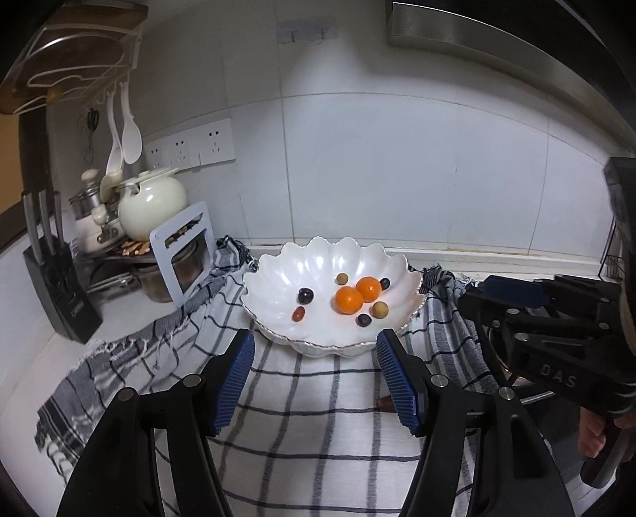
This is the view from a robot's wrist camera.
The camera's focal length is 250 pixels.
Prompt: Estimate the distance between the camera and the spot at x=307, y=441. (in cm)
Response: 22.3 cm

Prompt: Estimate the distance between the camera and the spot at x=315, y=112. (in cm)
Response: 38.5 cm

Prompt: Estimate the distance between the camera and the spot at x=355, y=195. (in cm)
Response: 46.2 cm

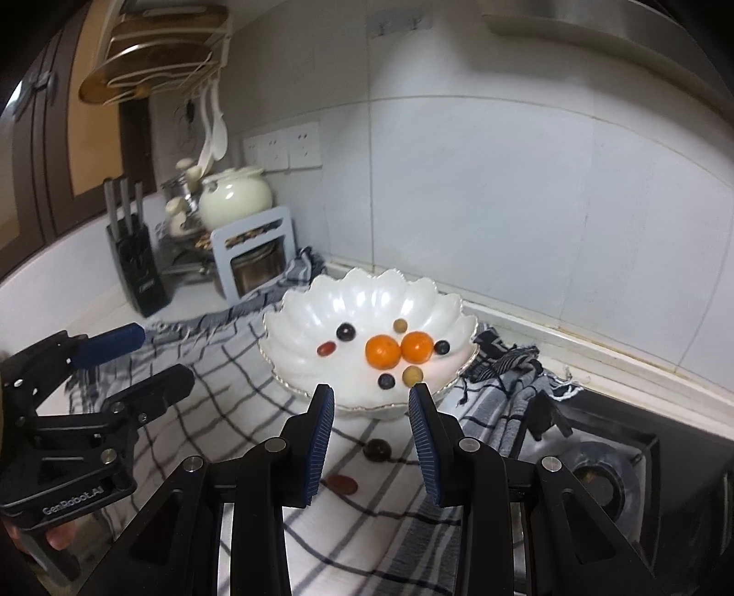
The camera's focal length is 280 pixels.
Prompt: Estimate the distance between the camera and the spot at x=584, y=477. (in cm)
Response: 18.0 cm

Prompt: Estimate the distance between the camera and the spot at x=325, y=406. (in cm)
Response: 10.4 cm

Prompt: Estimate the distance between the camera and the spot at x=218, y=114. (in cm)
Response: 40.1 cm

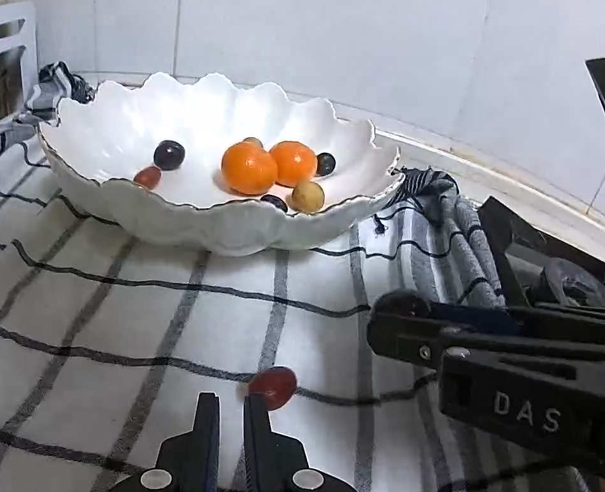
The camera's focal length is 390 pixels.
Prompt: Estimate the distance between the camera and the spot at x=243, y=305. (in cm)
Response: 22.9 cm

Prompt: Estimate the distance between the camera and the spot at x=39, y=49. (in cm)
Response: 38.8 cm

Prompt: Estimate the distance between the camera and the spot at x=306, y=489. (in cm)
Response: 7.2 cm

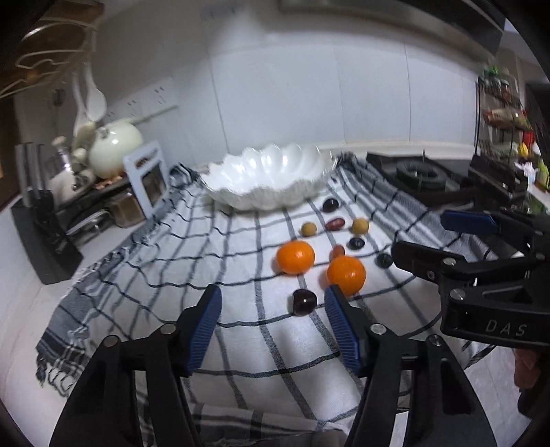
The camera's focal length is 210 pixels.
Prompt: Estimate the distance between the camera and the spot at x=203, y=164. (in cm)
Response: 56.9 cm

Prompt: Estimate the distance between the camera and the spot at x=181, y=243. (in cm)
Response: 35.4 cm

Prompt: Estimate the distance between the camera and the spot at x=299, y=388. (in cm)
Response: 14.7 cm

